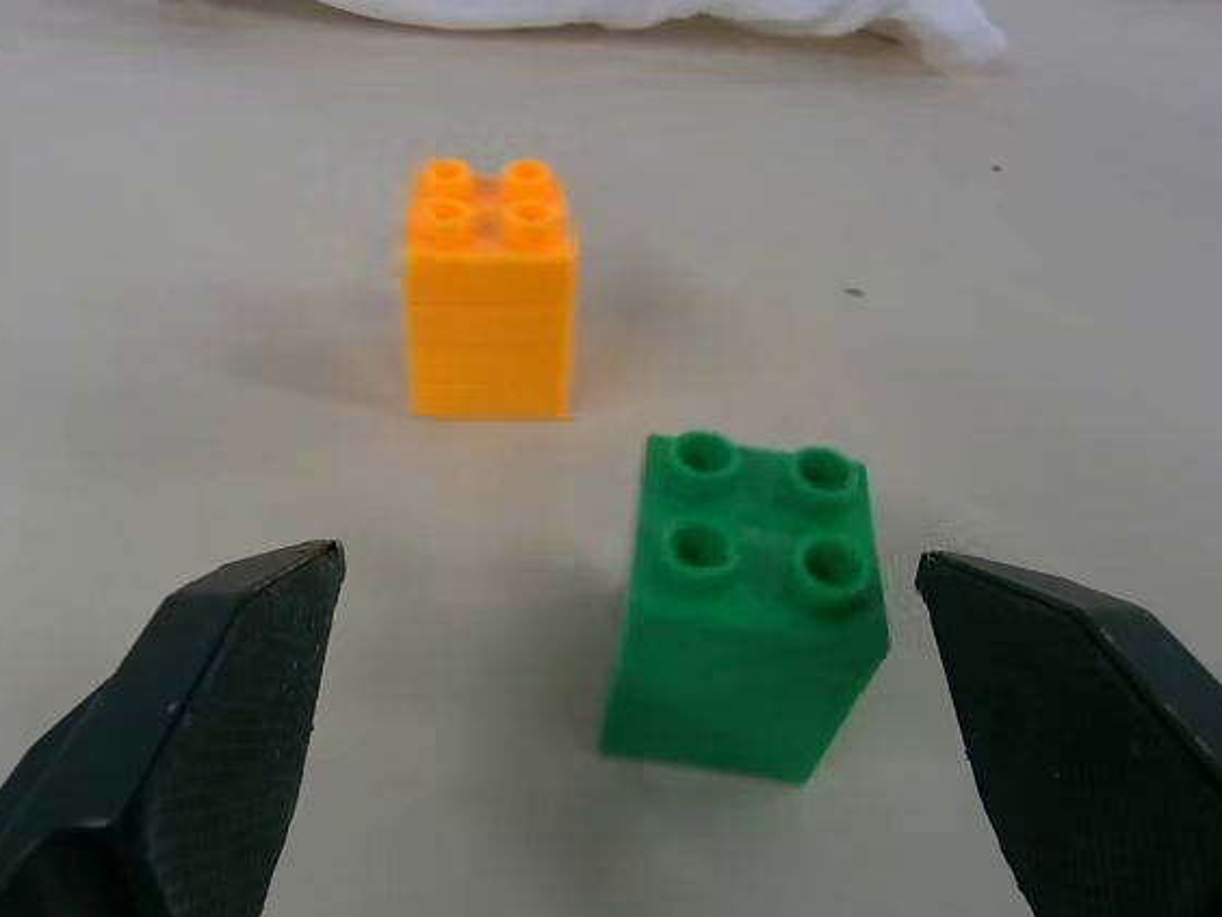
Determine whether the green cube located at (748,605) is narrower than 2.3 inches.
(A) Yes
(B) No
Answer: (A) Yes
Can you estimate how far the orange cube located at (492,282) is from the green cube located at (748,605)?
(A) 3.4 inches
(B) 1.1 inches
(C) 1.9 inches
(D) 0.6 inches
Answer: (A) 3.4 inches
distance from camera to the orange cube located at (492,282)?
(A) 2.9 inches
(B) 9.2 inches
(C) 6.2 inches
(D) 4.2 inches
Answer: (C) 6.2 inches
